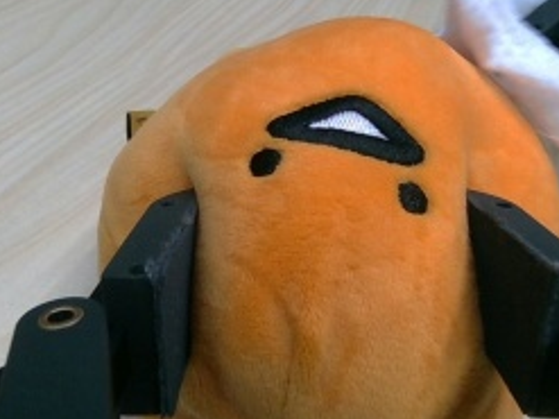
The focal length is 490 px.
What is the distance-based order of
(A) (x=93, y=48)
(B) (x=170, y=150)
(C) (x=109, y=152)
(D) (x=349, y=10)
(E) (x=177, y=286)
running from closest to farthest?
(E) (x=177, y=286)
(B) (x=170, y=150)
(C) (x=109, y=152)
(A) (x=93, y=48)
(D) (x=349, y=10)

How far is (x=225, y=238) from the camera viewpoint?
0.277 ft

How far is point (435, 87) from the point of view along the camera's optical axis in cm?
9.8

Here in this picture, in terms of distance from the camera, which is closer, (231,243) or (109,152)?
(231,243)

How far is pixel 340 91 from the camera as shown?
3.72 inches

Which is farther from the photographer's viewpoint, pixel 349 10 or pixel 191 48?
pixel 349 10

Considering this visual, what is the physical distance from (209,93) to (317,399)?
61 mm

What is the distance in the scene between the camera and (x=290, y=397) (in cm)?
7.7

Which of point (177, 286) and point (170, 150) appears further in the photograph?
point (170, 150)

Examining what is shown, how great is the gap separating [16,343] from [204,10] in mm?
315

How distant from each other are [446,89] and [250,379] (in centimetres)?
6.8

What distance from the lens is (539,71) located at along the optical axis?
0.130m

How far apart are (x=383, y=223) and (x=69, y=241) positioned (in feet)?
0.466

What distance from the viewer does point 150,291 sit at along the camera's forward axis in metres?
0.068

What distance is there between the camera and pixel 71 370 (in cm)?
5.6

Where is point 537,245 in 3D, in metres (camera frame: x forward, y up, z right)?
(0.075, -0.006, 0.040)

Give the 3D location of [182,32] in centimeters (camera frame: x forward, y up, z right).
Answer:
(30.8, 11.2, -6.2)

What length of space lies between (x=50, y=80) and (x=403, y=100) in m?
0.218

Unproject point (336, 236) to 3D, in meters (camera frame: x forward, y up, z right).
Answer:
(0.081, -0.004, 0.009)

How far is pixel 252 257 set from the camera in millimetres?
82

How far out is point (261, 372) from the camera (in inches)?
3.07

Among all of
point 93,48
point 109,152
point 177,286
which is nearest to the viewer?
point 177,286

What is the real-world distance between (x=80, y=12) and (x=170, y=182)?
0.260 m
